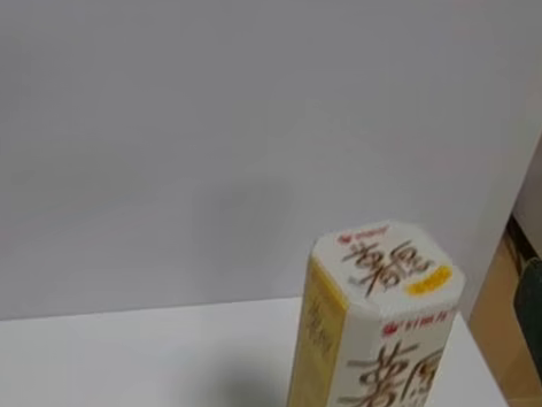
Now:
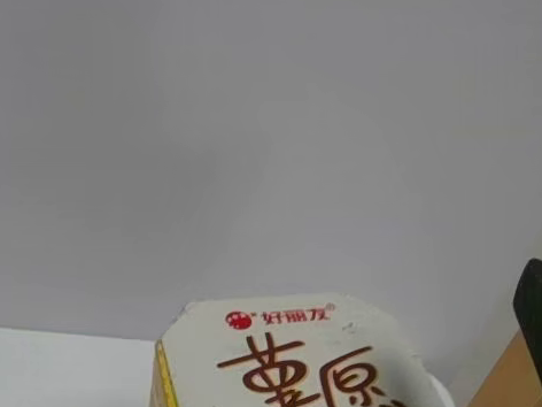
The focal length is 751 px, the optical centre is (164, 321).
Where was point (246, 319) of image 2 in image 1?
[348, 238]
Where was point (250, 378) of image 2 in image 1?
[359, 262]
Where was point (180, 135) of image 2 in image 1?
[249, 154]
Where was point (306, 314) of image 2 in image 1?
[376, 231]
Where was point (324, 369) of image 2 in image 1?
[392, 253]
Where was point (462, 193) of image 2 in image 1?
[438, 161]
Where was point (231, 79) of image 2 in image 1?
[280, 114]
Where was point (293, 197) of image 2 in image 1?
[326, 182]
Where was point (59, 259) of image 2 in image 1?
[168, 253]
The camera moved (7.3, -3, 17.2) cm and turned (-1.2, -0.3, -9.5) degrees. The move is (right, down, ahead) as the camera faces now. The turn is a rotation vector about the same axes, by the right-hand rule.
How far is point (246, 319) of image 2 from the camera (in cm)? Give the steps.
In image 1: (348, 238)
Lens distortion: small
With the camera's turn undone = (348, 238) rotated by (1.2, 0.3, 9.5) degrees = (365, 254)
Shift in x = 365 − 246 = 119 px
Pixels from centre = 365 − 164 = 201 px
Depth = (focal length × move right − pixels from centre × move ahead) / shift = (751 × 7.3 − 201 × 17.2) / 119 = (5482.3 − 3457.2) / 119 = 2025.1 / 119 = 17.0 cm
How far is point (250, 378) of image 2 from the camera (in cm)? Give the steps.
In image 1: (359, 262)
Lens distortion: small
With the camera's turn undone = (359, 262) rotated by (1.2, 0.3, 9.5) degrees = (372, 280)
Shift in x = 372 − 250 = 122 px
Pixels from centre = 372 − 164 = 208 px
Depth = (focal length × move right − pixels from centre × move ahead) / shift = (751 × 7.3 − 208 × 17.2) / 122 = (5482.3 − 3577.6) / 122 = 1904.7 / 122 = 15.6 cm
